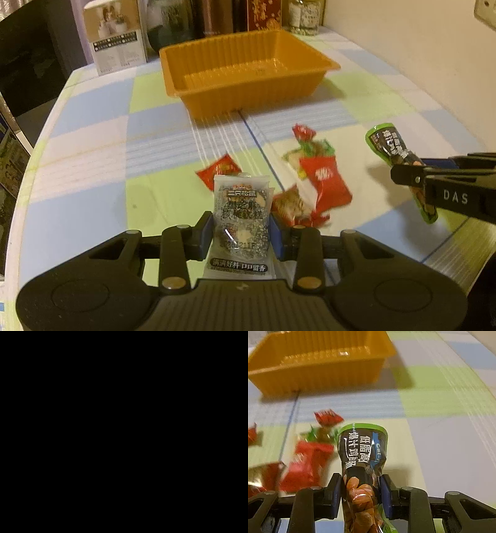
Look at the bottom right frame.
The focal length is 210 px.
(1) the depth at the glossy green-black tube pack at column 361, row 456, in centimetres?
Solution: 15.3
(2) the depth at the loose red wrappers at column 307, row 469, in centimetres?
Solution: 21.1
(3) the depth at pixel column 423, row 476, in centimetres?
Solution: 23.1
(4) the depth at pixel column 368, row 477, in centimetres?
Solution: 13.7
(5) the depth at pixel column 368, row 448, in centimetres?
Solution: 15.8
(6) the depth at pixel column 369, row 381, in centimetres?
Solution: 35.6
